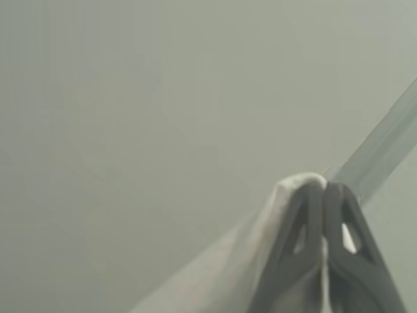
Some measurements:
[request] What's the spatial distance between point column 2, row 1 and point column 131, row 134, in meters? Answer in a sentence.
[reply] The segment joining point column 2, row 1 and point column 131, row 134 has a length of 0.159 m.
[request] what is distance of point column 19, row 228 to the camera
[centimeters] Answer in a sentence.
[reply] The camera is separated from point column 19, row 228 by 50.9 cm.
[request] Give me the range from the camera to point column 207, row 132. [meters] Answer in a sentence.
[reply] In this image, the depth of point column 207, row 132 is roughly 0.511 m.
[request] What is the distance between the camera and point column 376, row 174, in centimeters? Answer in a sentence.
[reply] Point column 376, row 174 sits 55.4 cm from the camera.
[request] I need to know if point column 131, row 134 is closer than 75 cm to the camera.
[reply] Yes.
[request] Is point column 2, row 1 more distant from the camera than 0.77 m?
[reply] No.
